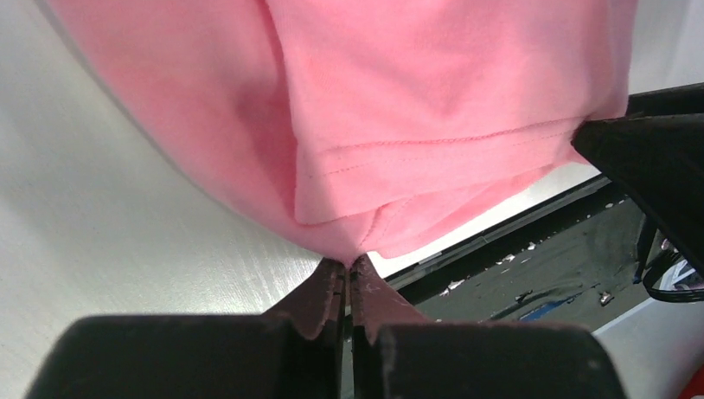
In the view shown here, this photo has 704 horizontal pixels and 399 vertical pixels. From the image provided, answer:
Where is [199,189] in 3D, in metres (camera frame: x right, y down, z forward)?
(-0.048, -0.003, 0.117)

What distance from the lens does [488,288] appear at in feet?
0.666

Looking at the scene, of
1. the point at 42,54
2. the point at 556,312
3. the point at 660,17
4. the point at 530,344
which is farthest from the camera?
the point at 556,312

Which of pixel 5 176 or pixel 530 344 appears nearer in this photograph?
pixel 530 344

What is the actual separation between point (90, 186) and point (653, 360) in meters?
0.486

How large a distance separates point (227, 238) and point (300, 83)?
2.31 inches

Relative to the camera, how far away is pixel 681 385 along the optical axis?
17.52 inches

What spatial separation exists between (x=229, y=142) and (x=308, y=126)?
0.024 metres

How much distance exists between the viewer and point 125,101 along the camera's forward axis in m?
0.097

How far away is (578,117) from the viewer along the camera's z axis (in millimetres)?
146

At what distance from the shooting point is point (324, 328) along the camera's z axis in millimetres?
67

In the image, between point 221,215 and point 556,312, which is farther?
point 556,312

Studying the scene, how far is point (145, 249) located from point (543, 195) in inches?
7.06

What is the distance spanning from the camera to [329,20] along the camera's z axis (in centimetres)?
10.2

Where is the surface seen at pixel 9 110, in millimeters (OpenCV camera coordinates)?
(-84, -22, 90)

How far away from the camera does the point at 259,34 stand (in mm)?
101

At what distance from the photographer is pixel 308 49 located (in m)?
0.104

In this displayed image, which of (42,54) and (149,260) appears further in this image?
(149,260)

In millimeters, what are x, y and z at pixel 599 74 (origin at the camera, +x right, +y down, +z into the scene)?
(93, -47, 139)

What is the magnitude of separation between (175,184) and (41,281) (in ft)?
0.162

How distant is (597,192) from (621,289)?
100mm

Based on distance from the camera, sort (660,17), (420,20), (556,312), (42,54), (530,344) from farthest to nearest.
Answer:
(556,312) > (660,17) > (420,20) > (42,54) > (530,344)

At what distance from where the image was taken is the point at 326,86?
10.9 cm
